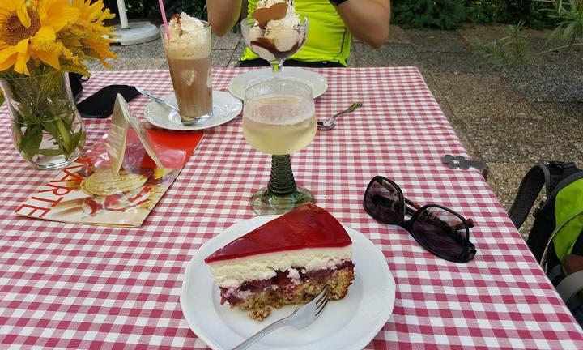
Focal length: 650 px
Give me the depth of the white plate located at x=173, y=118.
Answer: 92.5 centimeters
What distance separates the menu card from the camera?
Answer: 77.9 centimeters
Guess how far the wine glass located at x=278, y=139 is from the lens.
Answer: 68.1 centimeters
What's the extra depth of the tall glass of coffee drink located at x=189, y=66 beyond the slice of cake located at x=284, y=262?
Answer: 28.0 centimeters
From where this photo was taken, how far away is the sunglasses?
Answer: 68.1 centimeters
200 centimeters — is the point at x=62, y=266 closer than that to the camera? Reply YES or NO.
Answer: YES
